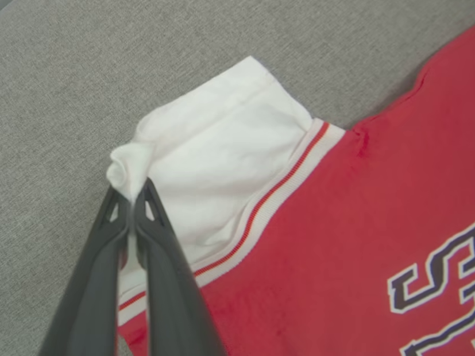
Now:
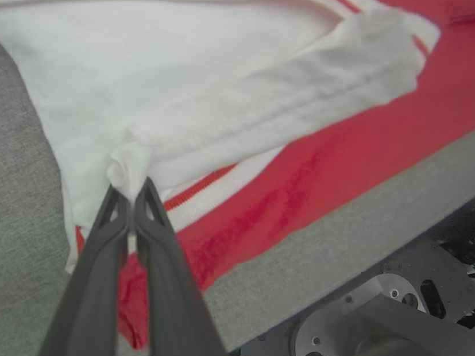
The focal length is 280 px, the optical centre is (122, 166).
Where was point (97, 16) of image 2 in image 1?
out of view
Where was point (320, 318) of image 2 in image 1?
out of view
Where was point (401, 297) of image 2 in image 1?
out of view
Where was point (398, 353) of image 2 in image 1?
out of view
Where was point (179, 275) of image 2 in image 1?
on the gripper
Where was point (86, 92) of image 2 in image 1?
out of view
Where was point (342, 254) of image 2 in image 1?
out of view
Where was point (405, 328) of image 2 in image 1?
out of view
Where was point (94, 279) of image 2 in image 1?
on the gripper
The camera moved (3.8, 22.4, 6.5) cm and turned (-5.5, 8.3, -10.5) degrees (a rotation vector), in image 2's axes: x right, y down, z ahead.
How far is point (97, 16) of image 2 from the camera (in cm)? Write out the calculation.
In image 1: out of view, so can't triangulate
Depth ≈ 10.1 cm
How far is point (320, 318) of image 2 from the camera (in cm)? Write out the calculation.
In image 1: out of view, so can't triangulate
Depth ≈ 33.2 cm
